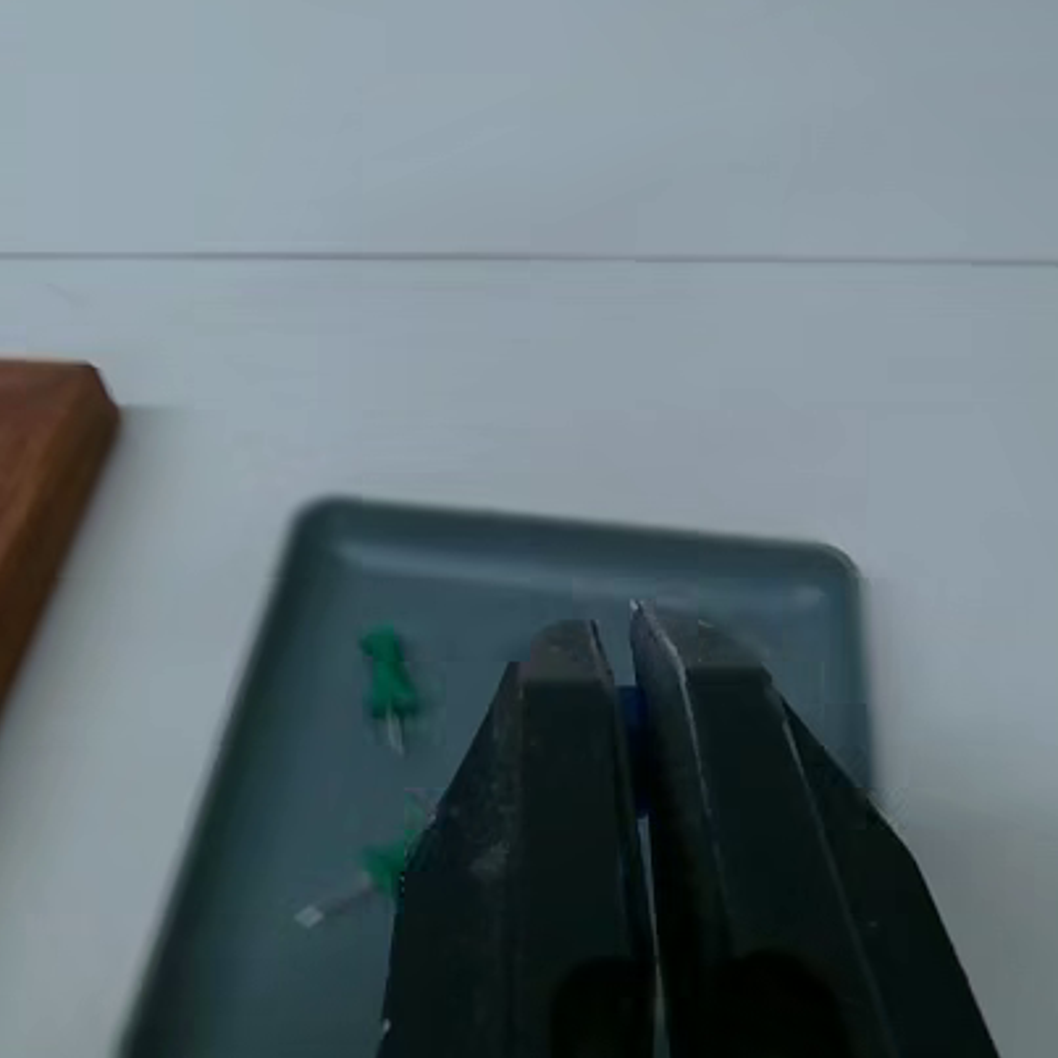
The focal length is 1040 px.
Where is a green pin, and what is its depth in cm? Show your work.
Position in the image: (392, 699)
Endpoints: (384, 627), (399, 755)
Apparent size = √((399 − 384)² + (755 − 627)²) = 129 px
True size ≈ 2.2 cm
Depth = focal length × true size / apparent size = 1040 × 2.2 / 129 = 17.7 cm
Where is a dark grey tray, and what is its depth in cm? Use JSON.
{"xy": [444, 573], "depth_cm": 18.9}
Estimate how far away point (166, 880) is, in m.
0.155
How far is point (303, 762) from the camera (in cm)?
16.6
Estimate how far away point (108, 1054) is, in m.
0.140
